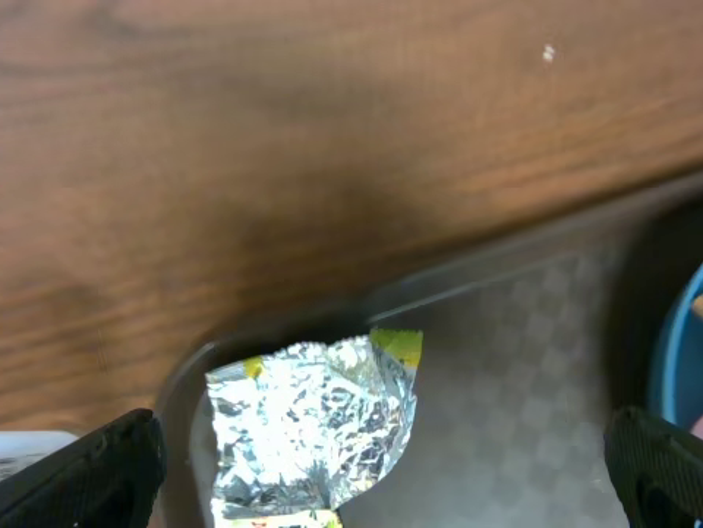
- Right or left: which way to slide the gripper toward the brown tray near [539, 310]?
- Easy: right.
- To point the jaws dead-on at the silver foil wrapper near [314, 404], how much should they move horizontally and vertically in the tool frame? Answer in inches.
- Move 1.1 in to the left and 2.6 in down.
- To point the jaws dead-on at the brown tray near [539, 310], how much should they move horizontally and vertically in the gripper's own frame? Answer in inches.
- To center the brown tray near [539, 310] on the tool axis, the gripper moves 3.0 in to the right and 1.9 in down.
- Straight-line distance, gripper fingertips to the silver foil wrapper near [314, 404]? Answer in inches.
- approx 4.3 in
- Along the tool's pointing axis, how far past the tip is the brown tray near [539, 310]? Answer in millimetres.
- It's 127 mm.
